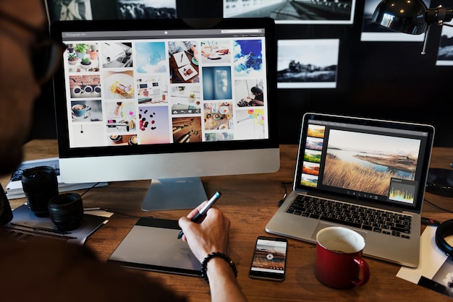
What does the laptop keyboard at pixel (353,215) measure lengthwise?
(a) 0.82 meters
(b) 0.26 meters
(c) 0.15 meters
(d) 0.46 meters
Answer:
(b) 0.26 meters
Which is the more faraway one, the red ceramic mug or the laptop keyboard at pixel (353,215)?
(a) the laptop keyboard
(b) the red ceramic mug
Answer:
(a) the laptop keyboard
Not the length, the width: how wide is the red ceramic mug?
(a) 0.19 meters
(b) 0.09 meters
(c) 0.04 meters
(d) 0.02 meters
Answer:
(b) 0.09 meters
